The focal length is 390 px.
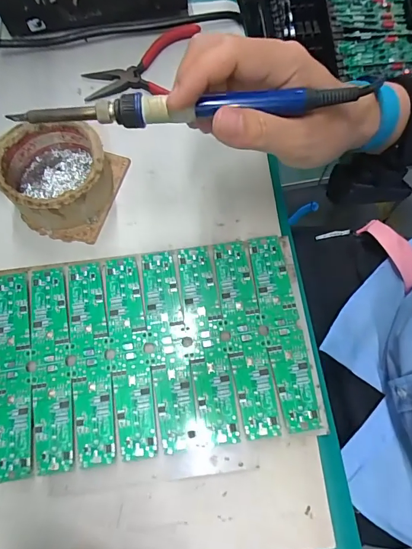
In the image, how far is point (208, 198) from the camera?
1.113 feet

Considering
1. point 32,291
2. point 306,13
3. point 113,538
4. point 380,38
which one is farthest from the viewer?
point 306,13

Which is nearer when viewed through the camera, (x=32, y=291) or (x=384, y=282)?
(x=32, y=291)

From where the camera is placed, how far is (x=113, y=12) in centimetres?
37.9

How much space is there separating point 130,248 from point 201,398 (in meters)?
0.136

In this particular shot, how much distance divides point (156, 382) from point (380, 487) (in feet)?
1.048

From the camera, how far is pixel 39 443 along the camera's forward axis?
0.872ft

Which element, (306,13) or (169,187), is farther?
(306,13)

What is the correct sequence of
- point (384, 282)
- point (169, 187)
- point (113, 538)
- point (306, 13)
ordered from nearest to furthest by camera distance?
point (113, 538)
point (169, 187)
point (384, 282)
point (306, 13)

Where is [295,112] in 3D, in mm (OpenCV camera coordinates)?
(54, -98, 238)

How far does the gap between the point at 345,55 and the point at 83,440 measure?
64.5 centimetres

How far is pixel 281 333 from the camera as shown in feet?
0.955

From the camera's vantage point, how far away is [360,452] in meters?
0.452

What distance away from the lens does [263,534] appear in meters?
0.255

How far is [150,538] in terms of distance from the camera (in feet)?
0.834

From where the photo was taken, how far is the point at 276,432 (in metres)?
0.268

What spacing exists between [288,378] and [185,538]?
12.8 cm

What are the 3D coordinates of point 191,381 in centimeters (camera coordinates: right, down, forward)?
(-1.0, 7.8, 28.0)

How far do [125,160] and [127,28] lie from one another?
146 mm

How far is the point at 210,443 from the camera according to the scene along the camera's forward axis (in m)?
0.271

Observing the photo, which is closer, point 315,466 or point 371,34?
point 315,466

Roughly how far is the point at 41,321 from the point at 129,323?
2.66 inches

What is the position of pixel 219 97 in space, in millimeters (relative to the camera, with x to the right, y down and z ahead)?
(8, -106, 235)
